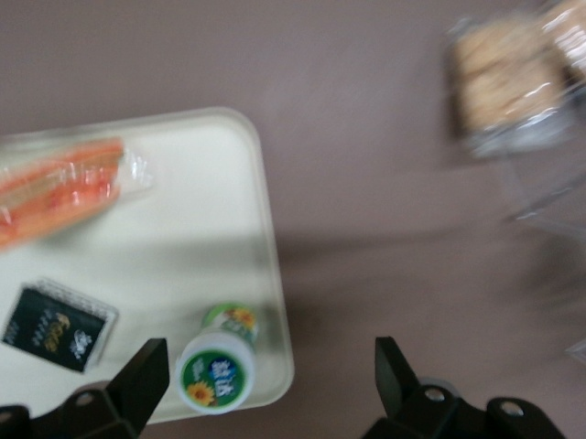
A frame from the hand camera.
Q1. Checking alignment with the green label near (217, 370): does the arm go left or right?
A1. Left.

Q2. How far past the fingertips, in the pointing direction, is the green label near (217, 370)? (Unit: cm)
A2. 5.7 cm.

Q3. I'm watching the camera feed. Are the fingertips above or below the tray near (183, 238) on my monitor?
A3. Below.

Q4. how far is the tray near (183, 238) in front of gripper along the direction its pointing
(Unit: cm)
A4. 16.2 cm.

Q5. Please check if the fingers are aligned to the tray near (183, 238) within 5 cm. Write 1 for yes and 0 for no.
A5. 0

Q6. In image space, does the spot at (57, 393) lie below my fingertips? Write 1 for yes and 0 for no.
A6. 1.

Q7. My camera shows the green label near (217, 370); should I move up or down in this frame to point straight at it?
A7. Down.

